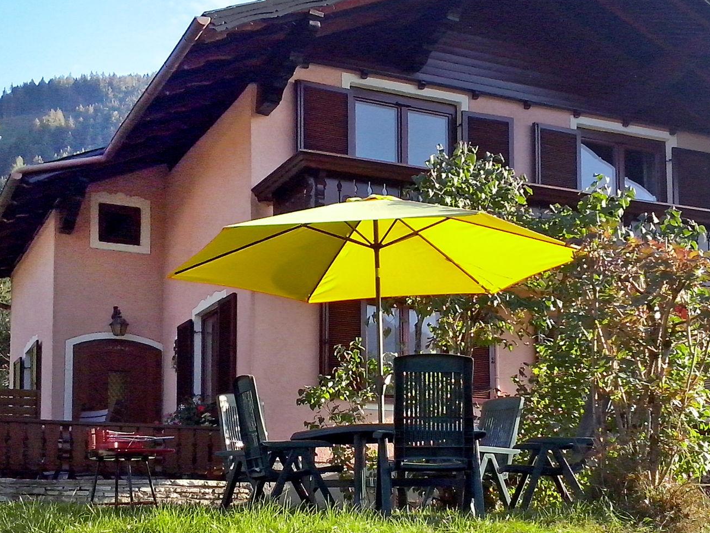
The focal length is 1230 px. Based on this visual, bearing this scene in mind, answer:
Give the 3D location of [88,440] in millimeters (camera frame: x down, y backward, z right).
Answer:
(1740, -12482, -2674)

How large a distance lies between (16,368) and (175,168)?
19.9 feet

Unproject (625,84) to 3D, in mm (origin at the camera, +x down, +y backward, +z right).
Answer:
(-2441, -16379, 3632)

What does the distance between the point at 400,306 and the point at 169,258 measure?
6180mm

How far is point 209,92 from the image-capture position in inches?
559

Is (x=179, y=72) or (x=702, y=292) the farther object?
(x=179, y=72)

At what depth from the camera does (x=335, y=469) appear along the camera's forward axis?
928cm

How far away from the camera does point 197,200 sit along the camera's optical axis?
51.3ft

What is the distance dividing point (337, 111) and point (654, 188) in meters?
5.01

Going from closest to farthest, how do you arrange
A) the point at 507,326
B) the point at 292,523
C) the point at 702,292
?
the point at 292,523 → the point at 702,292 → the point at 507,326

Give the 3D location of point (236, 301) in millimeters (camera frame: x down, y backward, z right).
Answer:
(381, -13413, -1290)

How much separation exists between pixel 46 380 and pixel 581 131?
8.03 m

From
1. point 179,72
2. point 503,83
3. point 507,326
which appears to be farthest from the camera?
point 503,83

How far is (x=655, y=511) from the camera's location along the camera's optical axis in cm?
732

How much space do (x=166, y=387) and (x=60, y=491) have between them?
192 inches

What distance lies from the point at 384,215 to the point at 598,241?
7.24 ft

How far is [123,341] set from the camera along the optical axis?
670 inches

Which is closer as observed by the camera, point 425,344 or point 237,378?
point 237,378

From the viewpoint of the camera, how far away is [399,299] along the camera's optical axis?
38.1 ft

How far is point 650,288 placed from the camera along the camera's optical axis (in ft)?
28.3

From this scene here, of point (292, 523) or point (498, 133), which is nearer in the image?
point (292, 523)

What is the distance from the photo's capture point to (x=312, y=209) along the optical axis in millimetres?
8844

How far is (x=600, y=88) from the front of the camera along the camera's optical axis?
1623cm
